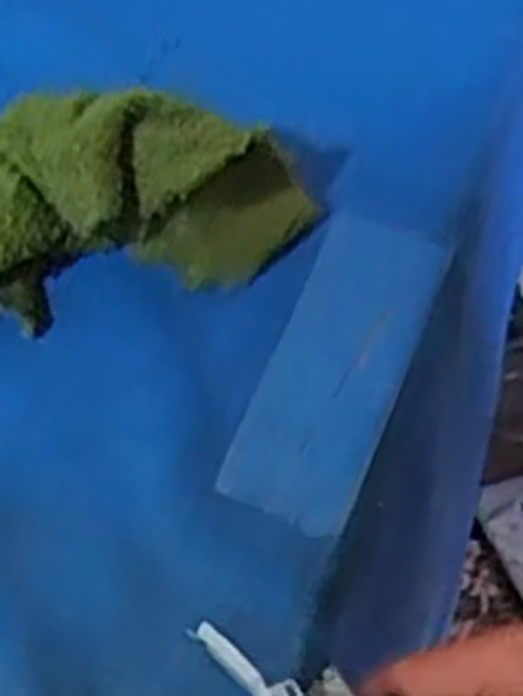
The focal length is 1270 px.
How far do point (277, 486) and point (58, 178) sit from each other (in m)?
0.116

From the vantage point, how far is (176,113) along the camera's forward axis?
39.9 centimetres

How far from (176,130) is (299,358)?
0.262 ft

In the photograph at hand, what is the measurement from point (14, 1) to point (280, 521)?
0.244 meters

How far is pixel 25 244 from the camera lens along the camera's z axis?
0.407 metres

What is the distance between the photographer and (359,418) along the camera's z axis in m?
0.397

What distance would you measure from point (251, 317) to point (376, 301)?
41 mm

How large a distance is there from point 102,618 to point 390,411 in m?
0.111

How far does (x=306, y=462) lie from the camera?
386mm

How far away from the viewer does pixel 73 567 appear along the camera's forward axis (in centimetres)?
36.7

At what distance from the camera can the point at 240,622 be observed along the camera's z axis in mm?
358

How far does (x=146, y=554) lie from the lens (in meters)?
0.371

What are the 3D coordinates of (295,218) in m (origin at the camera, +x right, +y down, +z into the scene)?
(0.011, -0.042, 0.430)

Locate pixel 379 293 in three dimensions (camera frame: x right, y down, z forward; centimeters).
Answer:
(3.8, -1.7, 42.4)

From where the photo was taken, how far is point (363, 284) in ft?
1.393

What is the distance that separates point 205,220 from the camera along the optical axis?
414 mm

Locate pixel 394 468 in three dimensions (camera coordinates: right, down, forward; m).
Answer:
(0.043, 0.039, 0.413)
